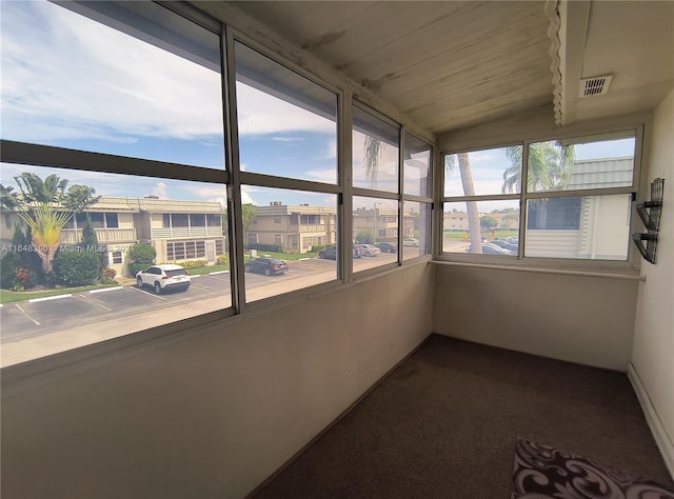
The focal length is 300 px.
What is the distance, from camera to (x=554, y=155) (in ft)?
10.1

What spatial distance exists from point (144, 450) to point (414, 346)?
8.99 feet

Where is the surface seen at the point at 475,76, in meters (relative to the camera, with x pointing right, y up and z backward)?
(1.05, 1.31, -2.27)

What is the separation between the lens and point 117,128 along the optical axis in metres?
1.10

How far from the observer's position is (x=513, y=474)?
1.77 metres

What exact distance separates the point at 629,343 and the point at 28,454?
4.16m

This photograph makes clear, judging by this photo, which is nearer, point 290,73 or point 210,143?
point 210,143

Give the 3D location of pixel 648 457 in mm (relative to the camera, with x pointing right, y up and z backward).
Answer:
(1943, -1299, -1878)

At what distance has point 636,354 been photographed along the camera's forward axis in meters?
2.67

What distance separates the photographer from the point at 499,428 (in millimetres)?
2145

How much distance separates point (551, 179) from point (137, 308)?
3.66 m

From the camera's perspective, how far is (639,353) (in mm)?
2578

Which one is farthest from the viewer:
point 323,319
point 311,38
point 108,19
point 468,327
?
point 468,327

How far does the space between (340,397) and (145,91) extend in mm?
2182

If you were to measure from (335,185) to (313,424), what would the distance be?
1630mm

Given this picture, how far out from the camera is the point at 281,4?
141cm

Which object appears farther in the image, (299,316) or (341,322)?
(341,322)

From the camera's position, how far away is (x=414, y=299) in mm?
3320

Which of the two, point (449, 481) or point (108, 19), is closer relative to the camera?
point (108, 19)

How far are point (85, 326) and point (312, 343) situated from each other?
47.5 inches

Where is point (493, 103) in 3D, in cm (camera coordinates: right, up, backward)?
(147, 137, -283)

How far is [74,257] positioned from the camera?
1022 millimetres

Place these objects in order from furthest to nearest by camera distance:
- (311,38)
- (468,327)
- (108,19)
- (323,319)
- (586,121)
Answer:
1. (468,327)
2. (586,121)
3. (323,319)
4. (311,38)
5. (108,19)
